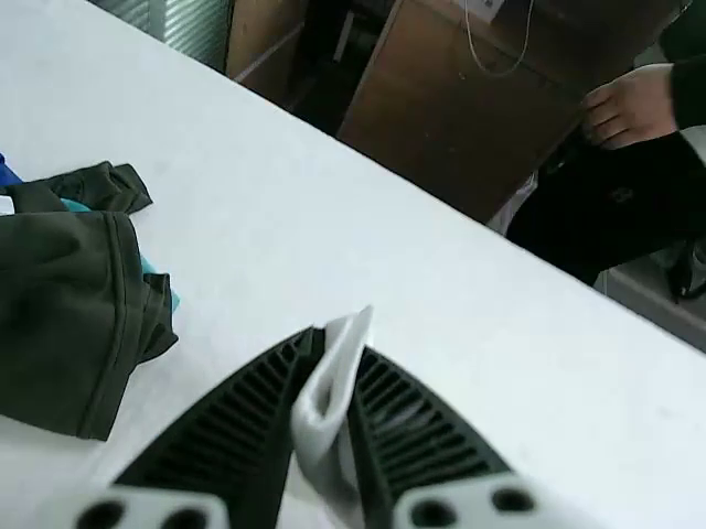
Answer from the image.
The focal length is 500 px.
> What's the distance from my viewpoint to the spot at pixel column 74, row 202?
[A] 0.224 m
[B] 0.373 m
B
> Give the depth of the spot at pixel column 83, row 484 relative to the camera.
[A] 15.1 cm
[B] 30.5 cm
B
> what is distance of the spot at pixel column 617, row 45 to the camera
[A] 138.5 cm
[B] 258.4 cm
A
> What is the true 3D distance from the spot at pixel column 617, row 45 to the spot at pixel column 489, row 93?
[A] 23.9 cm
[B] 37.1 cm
B
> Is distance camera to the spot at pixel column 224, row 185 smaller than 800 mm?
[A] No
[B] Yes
B
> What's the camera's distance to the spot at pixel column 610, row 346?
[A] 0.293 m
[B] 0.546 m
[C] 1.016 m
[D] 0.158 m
B
